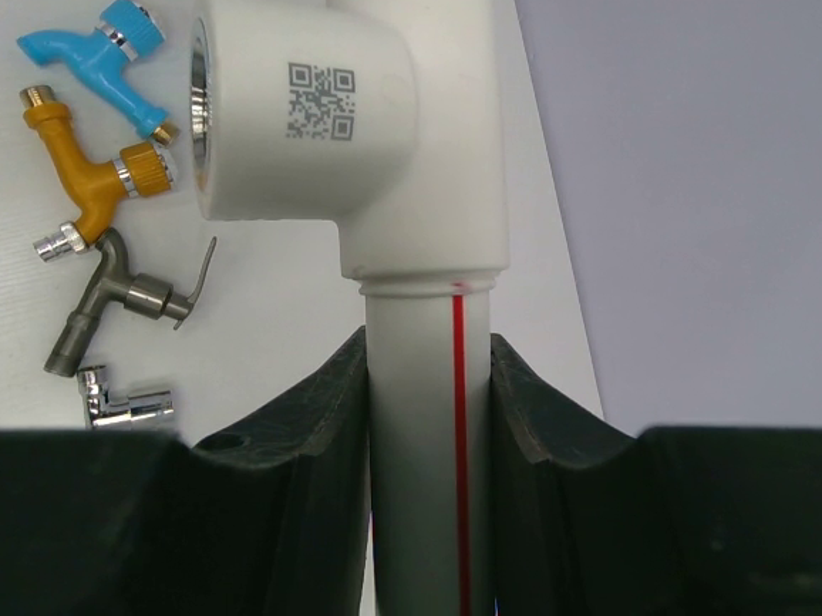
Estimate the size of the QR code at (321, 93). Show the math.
Real size ≈ 1.1 cm
Edges: (320, 138), (323, 67)
Size in the image = sqrt((323 - 320)^2 + (138 - 67)^2) = 71 px
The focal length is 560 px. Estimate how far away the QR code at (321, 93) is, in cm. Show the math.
Depth = focal length * real size / size in the image = 560 * 1.1 / 71 = 8.7 cm
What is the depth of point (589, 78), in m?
0.603
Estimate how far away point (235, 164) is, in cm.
8.2
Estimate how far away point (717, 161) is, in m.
0.513
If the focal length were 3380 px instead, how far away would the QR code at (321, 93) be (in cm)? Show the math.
Depth = focal length * real size / size in the image = 3380 * 1.1 / 71 = 52.4 cm
